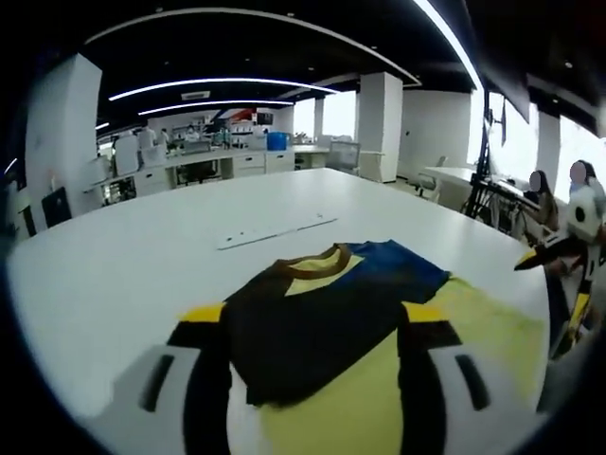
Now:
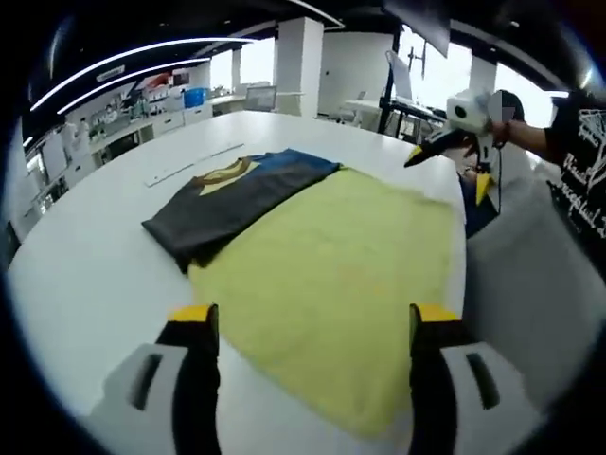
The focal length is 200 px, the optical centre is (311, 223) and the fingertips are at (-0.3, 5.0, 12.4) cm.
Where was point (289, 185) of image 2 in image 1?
[402, 303]
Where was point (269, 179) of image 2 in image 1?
[378, 289]
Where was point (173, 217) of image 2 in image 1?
[249, 321]
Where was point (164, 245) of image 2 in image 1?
[235, 363]
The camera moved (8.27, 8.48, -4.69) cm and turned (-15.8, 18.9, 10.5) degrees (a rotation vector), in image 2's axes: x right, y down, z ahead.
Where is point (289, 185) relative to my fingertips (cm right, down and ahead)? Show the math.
Same point in image 1: (402, 303)
Lens distortion: too large to triangulate
Depth by eye ≈ 32.7 cm
Right of the camera ≈ -3.8 cm
Down from the camera ≈ -6.3 cm
From the fingertips = (right, down, depth) - fingertips = (-3.8, -6.3, 32.7) - (-0.3, 5.0, 12.4) = (-3.5, -11.3, 20.3) cm
Would the fingertips close on that exact spot? no
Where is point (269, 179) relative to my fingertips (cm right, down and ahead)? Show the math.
Same point in image 1: (378, 289)
Lens distortion: too large to triangulate
Depth by eye ≈ 34.0 cm
Right of the camera ≈ -7.5 cm
Down from the camera ≈ -7.6 cm
From the fingertips = (right, down, depth) - fingertips = (-7.5, -7.6, 34.0) - (-0.3, 5.0, 12.4) = (-7.2, -12.6, 21.6) cm
Would the fingertips close on that exact spot? no
